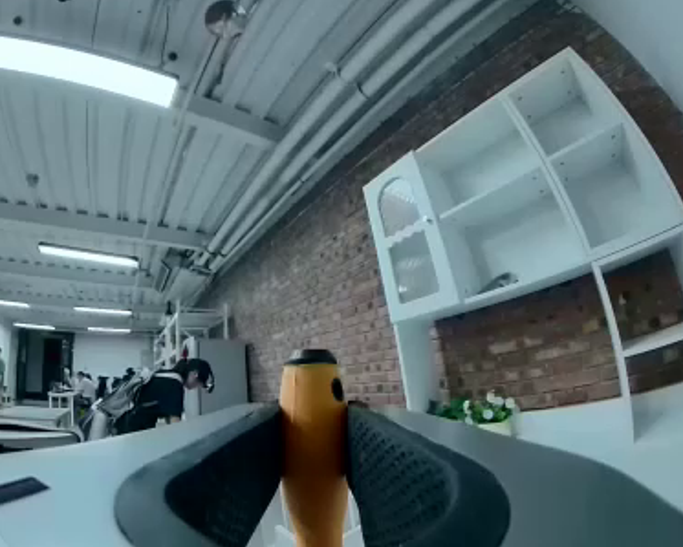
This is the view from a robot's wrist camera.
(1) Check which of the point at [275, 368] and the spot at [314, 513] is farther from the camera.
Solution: That's the point at [275, 368].
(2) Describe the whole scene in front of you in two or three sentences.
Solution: My gripper is holding an upright orange object with a black top, in a large indoor workspace with a white ribbed ceiling, pipes and long bright lights. On the right, white shelving with a glass-panelled door is set against the wall, with a plant with white flowers below it. On the left, a person in dark clothes and a dark cap is bending over, with other people and tables further back.
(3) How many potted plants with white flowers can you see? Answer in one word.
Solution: One
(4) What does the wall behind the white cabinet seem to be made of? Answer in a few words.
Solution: Reddish-brown bricks
